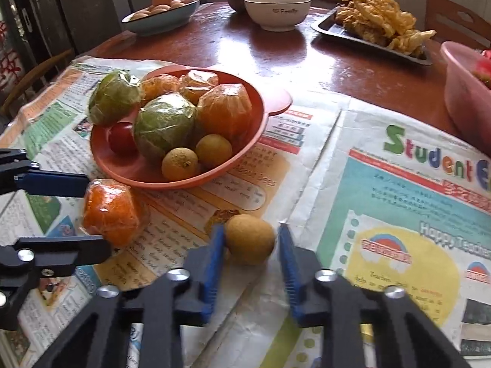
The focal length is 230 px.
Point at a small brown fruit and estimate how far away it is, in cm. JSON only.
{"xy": [248, 236], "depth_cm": 11.0}
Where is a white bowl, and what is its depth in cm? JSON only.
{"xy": [273, 11], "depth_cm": 29.6}
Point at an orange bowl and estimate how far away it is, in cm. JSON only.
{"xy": [132, 171], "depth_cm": 16.4}
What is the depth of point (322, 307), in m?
0.069
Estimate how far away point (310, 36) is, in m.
0.327
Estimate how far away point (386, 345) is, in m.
0.049
